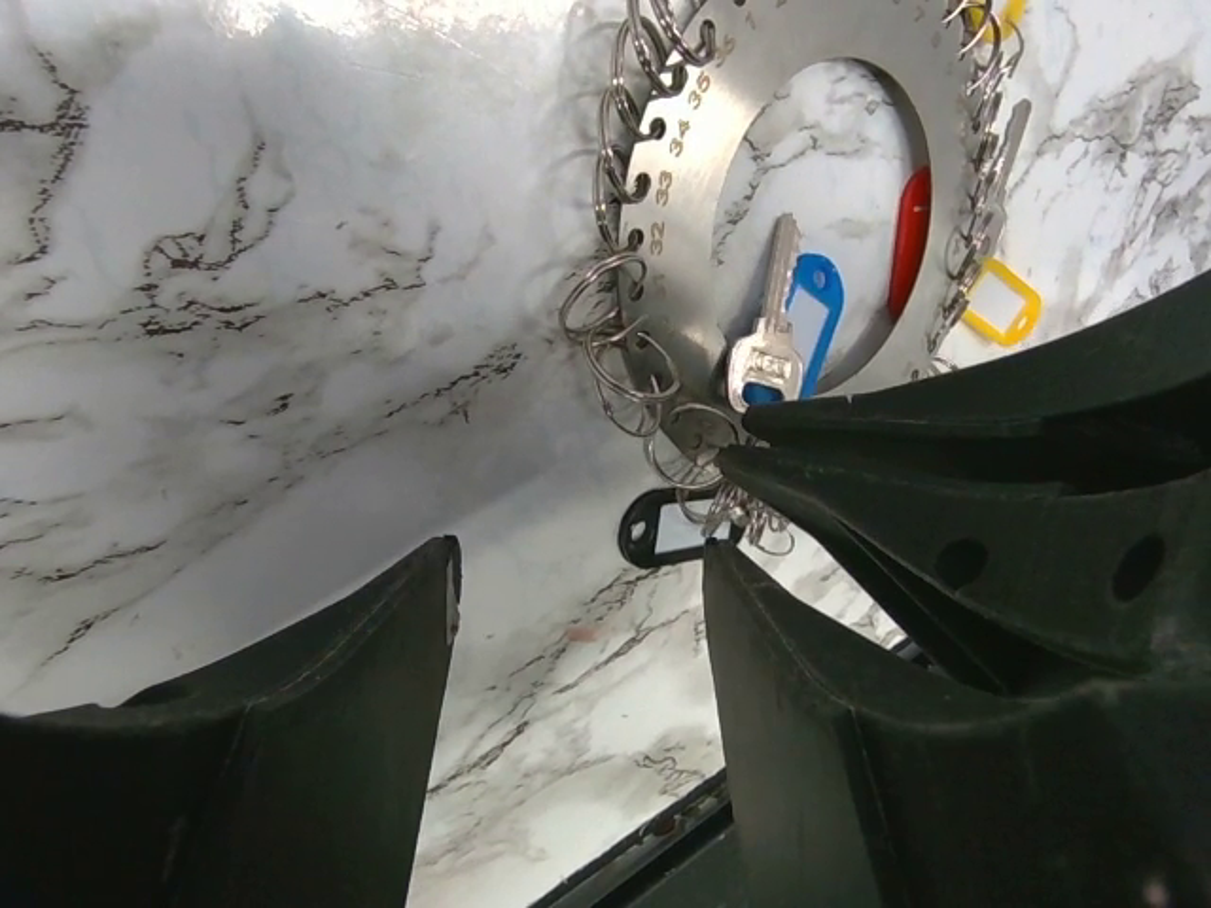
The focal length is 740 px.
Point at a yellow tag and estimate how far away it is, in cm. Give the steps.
Location: (1024, 322)
Opposite edges: (987, 338), (1019, 278)
Apparent span = sqrt((1019 - 987)**2 + (338 - 278)**2) = 68 px
Real span ~ 2.7 cm
Depth = focal length * real span / apparent span = 740 * 2.7 / 68 = 29.4 cm
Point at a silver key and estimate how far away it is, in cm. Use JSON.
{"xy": [767, 360], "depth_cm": 19.4}
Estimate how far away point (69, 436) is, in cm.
11.4
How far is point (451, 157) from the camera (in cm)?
13.6
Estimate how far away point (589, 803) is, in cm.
22.7
